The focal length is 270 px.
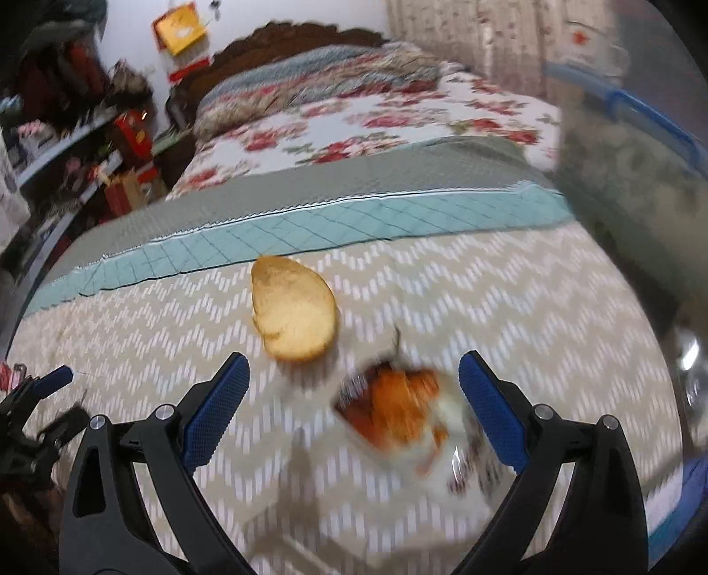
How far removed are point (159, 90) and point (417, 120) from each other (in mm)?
2077

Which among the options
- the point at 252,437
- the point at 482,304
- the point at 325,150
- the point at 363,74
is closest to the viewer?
the point at 252,437

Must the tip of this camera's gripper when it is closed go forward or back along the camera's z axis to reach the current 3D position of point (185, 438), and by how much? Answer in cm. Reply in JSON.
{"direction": "back", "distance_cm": 7.0}

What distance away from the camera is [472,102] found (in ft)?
2.812

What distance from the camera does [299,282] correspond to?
0.197 metres

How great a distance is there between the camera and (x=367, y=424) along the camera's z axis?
12.6cm

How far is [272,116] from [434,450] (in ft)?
4.330

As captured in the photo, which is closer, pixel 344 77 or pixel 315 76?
pixel 344 77

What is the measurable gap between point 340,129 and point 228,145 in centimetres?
45.4

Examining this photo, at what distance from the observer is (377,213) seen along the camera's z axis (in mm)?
285

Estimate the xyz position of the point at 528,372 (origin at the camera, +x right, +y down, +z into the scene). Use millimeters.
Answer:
(117, 59, 150)

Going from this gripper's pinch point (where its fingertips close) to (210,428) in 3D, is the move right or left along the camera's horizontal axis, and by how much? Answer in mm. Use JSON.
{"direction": "left", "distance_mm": 49}

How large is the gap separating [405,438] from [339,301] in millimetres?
115

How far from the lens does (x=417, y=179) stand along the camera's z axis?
332 millimetres

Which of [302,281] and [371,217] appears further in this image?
[371,217]

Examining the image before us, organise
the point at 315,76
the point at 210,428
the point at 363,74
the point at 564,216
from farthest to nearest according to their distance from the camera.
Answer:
the point at 315,76 → the point at 363,74 → the point at 564,216 → the point at 210,428

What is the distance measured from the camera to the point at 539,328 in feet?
0.555

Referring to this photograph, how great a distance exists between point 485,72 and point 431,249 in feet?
4.903

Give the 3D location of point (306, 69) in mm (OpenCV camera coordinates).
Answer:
(-311, -1412, 1368)

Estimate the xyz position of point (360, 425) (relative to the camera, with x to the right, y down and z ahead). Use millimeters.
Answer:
(4, 72, 126)

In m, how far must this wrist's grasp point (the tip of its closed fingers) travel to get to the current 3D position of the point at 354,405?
0.025

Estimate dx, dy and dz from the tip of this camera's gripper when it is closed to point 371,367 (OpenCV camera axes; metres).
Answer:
(0.008, 0.008, 0.011)

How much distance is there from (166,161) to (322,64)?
125.2cm

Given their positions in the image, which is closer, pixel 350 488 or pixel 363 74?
pixel 350 488

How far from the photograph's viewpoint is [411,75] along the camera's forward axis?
1023mm

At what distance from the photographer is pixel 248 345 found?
0.624 feet

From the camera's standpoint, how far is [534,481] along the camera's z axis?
0.039 metres
